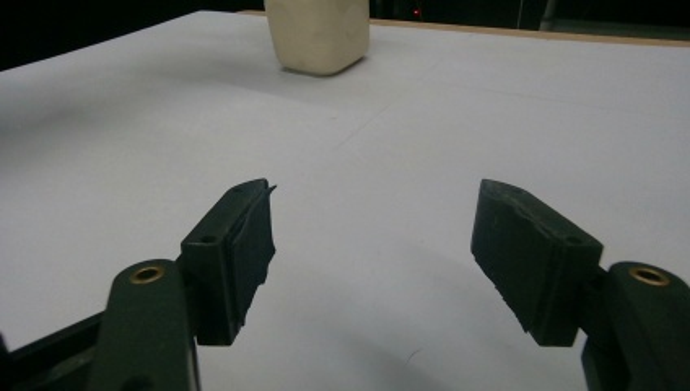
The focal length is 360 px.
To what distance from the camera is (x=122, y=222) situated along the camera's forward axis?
0.20 metres

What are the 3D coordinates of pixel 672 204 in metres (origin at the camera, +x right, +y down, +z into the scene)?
(0.163, 0.005, 0.174)

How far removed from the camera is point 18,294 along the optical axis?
0.17 m

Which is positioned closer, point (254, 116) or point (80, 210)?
point (80, 210)

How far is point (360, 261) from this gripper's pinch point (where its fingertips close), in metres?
0.06

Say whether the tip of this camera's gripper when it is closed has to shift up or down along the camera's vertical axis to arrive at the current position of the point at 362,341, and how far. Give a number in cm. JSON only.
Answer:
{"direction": "down", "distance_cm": 5.0}

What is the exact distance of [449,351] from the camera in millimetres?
130

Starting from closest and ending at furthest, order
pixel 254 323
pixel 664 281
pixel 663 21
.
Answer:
pixel 664 281, pixel 254 323, pixel 663 21

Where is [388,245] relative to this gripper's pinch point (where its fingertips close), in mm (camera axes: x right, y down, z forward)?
(12, 18, 59)

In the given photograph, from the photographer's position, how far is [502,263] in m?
0.09

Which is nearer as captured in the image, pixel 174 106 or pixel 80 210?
pixel 80 210

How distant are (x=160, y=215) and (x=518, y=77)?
0.30 m

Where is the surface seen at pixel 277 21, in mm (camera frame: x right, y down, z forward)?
(-62, -161, 328)

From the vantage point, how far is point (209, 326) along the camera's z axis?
74 millimetres

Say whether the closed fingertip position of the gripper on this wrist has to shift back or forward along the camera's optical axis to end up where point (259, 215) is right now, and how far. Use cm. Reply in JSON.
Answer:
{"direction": "back", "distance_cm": 2.2}

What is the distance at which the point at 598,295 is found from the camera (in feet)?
0.22

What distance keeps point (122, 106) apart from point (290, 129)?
18.4 centimetres

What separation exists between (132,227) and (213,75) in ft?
0.76

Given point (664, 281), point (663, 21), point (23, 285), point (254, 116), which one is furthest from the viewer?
point (663, 21)

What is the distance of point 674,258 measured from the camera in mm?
151

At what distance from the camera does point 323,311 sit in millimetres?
147

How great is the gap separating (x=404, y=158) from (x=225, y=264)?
0.560 ft

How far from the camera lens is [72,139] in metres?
0.29

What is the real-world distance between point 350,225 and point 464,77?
20.7 centimetres

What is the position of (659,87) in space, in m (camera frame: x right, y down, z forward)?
(0.239, -0.082, 0.266)

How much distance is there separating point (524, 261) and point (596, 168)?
0.535 feet

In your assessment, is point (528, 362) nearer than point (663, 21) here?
Yes
